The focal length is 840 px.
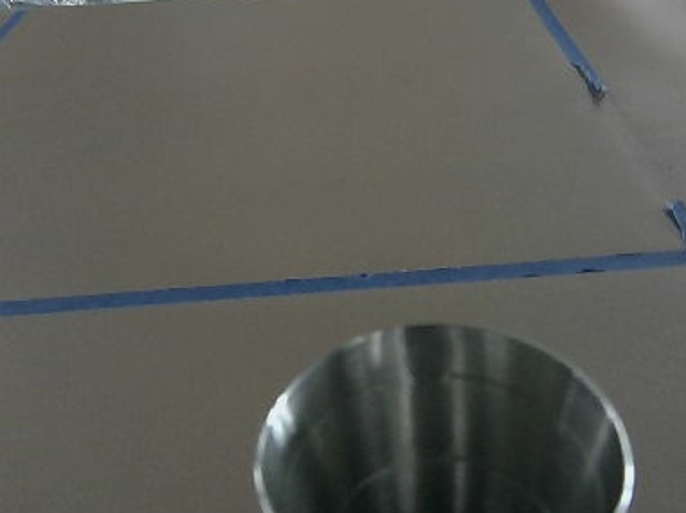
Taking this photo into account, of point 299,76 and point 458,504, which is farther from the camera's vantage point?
point 299,76

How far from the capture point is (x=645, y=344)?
0.29m

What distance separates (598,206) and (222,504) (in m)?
0.21

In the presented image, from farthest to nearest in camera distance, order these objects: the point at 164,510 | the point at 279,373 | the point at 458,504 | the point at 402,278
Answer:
the point at 402,278
the point at 279,373
the point at 164,510
the point at 458,504

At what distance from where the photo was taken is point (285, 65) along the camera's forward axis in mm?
530

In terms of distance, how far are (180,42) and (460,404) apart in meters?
0.49

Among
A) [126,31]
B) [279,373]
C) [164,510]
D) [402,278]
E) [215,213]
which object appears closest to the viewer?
[164,510]

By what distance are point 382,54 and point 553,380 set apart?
0.43m

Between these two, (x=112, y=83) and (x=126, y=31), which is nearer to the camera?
(x=112, y=83)

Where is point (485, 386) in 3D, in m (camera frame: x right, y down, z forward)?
(0.023, 0.021, 0.139)

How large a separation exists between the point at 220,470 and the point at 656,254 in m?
0.19

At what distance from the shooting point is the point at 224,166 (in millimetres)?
426

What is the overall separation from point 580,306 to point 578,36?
0.28 meters

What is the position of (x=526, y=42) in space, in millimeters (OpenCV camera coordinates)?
(119, -139, 531)

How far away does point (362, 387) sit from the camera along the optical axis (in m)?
0.14

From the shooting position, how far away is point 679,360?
11.04 inches

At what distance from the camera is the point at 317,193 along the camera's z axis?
39.3 cm

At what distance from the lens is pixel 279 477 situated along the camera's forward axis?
0.12 meters

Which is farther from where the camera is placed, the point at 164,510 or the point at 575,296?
the point at 575,296

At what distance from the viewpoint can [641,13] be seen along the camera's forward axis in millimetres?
558

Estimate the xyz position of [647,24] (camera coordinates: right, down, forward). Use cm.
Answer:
(20.1, -15.3, 53.7)

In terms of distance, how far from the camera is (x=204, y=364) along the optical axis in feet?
0.99

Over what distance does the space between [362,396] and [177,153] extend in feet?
1.07
